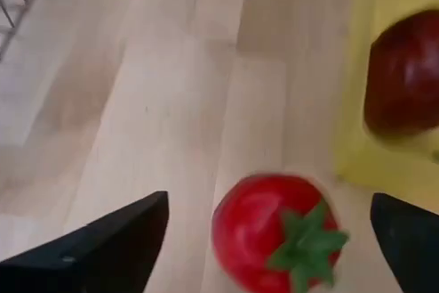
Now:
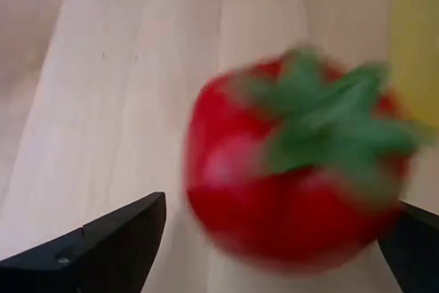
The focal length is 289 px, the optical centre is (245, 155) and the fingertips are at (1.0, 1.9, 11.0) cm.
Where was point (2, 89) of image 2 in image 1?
[74, 125]
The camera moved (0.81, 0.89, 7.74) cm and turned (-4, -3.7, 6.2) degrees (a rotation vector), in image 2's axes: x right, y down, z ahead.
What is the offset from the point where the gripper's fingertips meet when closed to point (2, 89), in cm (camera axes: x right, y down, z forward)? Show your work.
Match in image 1: (74, 125)
Lens distortion: small
Without the rotation = (74, 125) rotated by (4, 3.7, -6.2) degrees = (94, 123)
Parallax in x = 94 - 2 = 92 px
Pixels from centre = 94 - 245 = -151 px
Depth = (focal length · move right - pixels from centre · move ahead) / parallax = (289 · 0.81 - (-151) · 7.74) / 92 = (234.09 - (-1168.74)) / 92 = 1402.83 / 92 = 15.2 cm
Right of the camera ≈ -13.0 cm
Down from the camera ≈ -3.5 cm
Offset = (right, down, depth) - fingertips = (-13.0, -3.5, 15.2) - (1.0, 1.9, 11.0) = (-14.0, -5.4, 4.2) cm
Between the fingers? no
